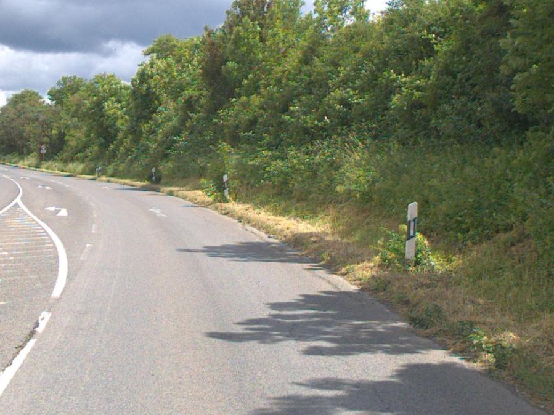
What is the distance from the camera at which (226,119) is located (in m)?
48.8

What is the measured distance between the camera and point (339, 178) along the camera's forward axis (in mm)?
24338

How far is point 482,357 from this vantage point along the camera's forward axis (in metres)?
8.34

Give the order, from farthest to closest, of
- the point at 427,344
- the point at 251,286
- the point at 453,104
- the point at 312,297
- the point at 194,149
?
the point at 194,149
the point at 453,104
the point at 251,286
the point at 312,297
the point at 427,344

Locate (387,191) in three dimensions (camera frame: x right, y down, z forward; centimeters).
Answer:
(217, -31, 1978)

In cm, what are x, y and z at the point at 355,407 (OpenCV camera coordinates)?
(49, 121, 643)

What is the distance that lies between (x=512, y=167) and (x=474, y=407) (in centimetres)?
903

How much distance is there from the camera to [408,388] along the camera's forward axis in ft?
23.2

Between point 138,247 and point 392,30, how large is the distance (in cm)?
1347

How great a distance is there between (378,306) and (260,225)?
42.4 feet

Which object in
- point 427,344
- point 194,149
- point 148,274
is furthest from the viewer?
point 194,149

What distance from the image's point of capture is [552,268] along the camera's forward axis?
11361 mm

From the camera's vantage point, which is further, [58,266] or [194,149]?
[194,149]

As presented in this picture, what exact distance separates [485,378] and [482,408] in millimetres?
1027

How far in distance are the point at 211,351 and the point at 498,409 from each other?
8.42ft

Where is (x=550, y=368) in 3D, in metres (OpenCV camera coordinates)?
(1.95, 1.09, 7.32)

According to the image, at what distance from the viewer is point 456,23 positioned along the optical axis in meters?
20.8

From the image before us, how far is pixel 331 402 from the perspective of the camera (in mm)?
6577

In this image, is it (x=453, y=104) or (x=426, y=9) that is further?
(x=426, y=9)

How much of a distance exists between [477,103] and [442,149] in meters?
1.18

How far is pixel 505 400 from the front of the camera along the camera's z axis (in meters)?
6.78

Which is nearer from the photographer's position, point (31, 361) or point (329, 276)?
point (31, 361)

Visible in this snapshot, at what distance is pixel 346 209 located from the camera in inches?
887
